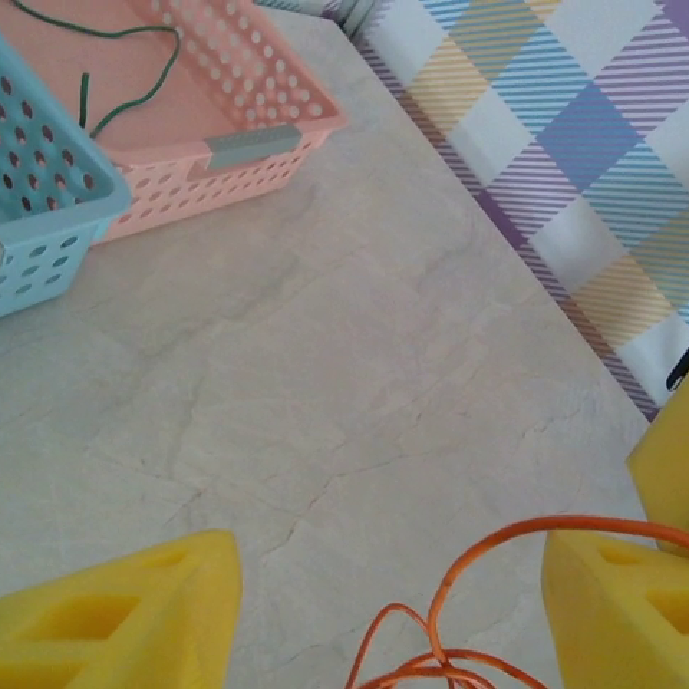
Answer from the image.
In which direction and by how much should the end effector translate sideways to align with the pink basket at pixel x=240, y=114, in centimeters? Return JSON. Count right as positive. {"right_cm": -11.7}
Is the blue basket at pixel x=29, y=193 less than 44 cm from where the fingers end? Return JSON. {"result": true}
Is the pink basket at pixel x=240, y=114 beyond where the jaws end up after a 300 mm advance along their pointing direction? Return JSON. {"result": true}
